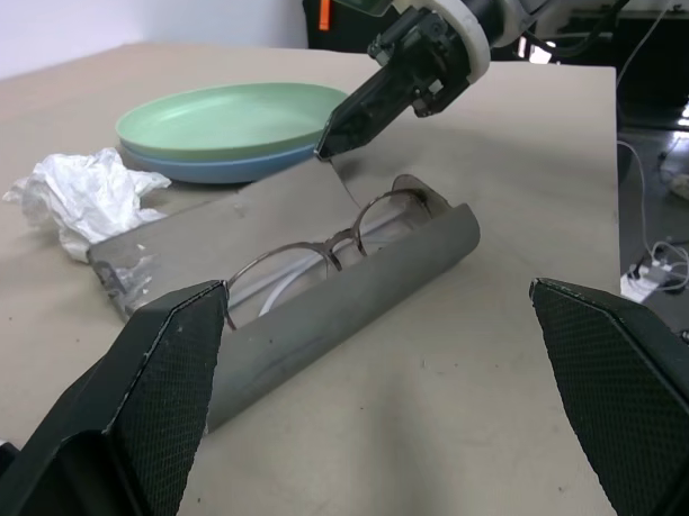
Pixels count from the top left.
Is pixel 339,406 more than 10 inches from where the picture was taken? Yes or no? No.
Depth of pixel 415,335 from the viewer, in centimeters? 20.4 centimeters.
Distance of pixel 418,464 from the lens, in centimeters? 15.3 centimeters.
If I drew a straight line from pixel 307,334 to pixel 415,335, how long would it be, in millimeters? 52 millimeters.
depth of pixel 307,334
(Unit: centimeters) 18.5 centimeters.
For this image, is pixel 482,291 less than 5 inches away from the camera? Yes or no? No.
